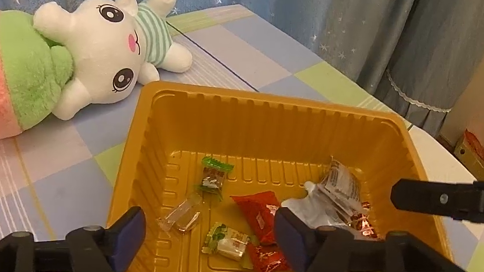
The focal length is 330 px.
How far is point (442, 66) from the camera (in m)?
1.033
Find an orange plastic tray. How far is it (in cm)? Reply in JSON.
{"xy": [278, 142], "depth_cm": 33.0}
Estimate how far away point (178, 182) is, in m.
0.309
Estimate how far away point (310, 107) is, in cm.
30.8
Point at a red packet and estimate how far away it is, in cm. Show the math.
Pixel: (258, 207)
Endpoints: (248, 223), (279, 204)
Size in the image = √((279 - 248)² + (223 - 204)²) = 36 px
Actual size ≈ 3.2 cm
Distance = focal length · actual size / size in the image = 330 · 3.2 / 36 = 29.3 cm
